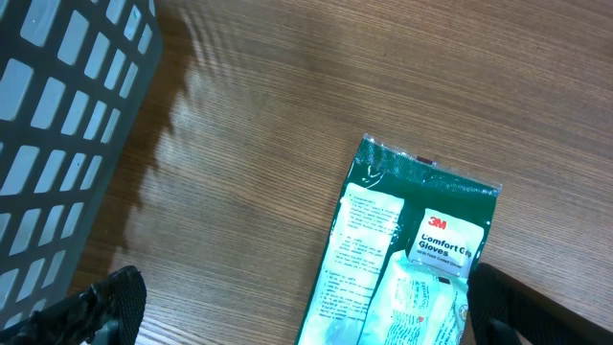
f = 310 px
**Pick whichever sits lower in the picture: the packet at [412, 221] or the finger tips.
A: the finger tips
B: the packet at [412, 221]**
A

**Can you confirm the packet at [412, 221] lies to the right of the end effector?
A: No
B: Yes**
B

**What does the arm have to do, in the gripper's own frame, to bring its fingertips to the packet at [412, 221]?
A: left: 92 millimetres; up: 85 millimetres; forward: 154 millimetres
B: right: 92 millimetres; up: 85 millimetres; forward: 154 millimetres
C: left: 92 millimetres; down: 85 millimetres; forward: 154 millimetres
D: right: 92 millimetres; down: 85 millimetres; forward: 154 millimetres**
D

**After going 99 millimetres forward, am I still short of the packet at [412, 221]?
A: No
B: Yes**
B

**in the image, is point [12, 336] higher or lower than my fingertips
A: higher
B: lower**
B

